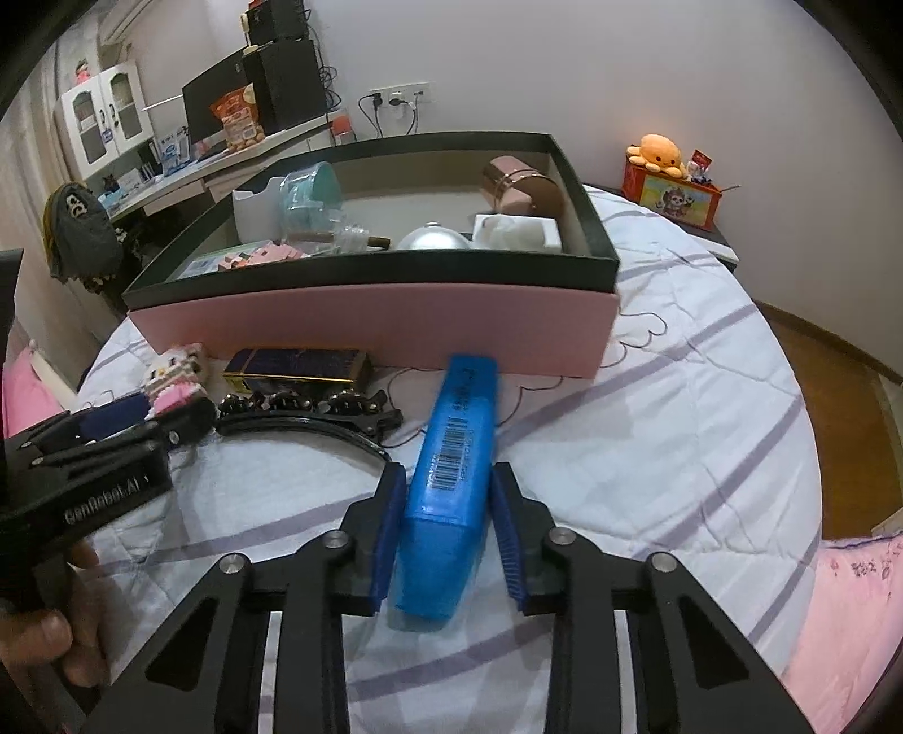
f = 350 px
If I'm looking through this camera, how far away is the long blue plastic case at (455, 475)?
~4.2 in
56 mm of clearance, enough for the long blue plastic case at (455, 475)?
Yes
